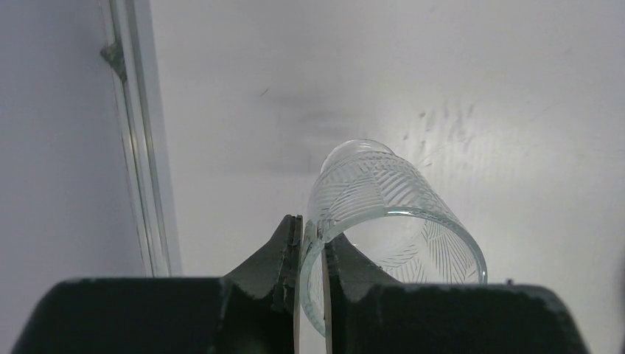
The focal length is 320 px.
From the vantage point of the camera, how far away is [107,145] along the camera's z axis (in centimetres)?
36.3

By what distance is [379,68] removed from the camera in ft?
0.888

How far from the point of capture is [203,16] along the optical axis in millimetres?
281

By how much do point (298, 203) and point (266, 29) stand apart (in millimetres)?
160

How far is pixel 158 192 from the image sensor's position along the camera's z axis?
361 millimetres

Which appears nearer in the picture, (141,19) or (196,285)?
(196,285)

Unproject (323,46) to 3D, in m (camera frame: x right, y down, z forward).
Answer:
(0.006, -0.114, 0.273)

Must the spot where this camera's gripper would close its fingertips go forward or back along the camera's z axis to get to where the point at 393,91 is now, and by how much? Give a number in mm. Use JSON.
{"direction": "forward", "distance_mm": 125}

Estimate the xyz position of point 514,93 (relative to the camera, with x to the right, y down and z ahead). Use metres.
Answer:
(0.162, -0.071, 0.261)

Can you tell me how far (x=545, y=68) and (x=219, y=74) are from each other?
275 millimetres

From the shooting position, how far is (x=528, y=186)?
10.99 inches

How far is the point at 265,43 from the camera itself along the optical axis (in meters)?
0.279

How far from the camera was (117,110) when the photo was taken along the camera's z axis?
37.0 cm

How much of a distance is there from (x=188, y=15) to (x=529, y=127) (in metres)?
0.311

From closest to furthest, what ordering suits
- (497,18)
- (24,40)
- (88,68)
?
1. (497,18)
2. (24,40)
3. (88,68)

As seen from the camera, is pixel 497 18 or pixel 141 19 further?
pixel 141 19

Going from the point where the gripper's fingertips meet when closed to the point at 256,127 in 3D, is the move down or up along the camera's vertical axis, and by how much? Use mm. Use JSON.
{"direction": "up", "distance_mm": 67}

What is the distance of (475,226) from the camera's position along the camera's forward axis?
0.970 ft

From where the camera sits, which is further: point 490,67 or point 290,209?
point 290,209

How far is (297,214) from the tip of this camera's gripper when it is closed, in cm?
17.0

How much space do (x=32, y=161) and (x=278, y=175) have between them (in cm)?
22.3

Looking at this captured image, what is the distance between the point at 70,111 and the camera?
32.0cm

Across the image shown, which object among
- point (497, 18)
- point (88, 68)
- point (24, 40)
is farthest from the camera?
point (88, 68)

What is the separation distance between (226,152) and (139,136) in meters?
0.118

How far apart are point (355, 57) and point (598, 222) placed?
0.258 metres

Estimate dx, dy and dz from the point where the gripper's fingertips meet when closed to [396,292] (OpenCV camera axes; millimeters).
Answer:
(10, -7, -117)

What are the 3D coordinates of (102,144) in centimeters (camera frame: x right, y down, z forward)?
(-24.2, -4.0, 35.8)
